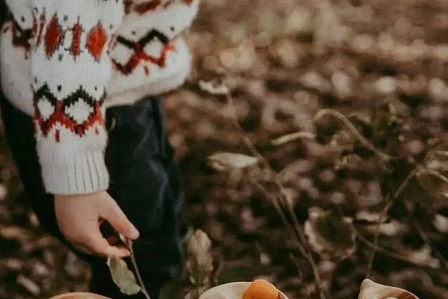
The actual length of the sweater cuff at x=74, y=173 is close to 7.0 cm.
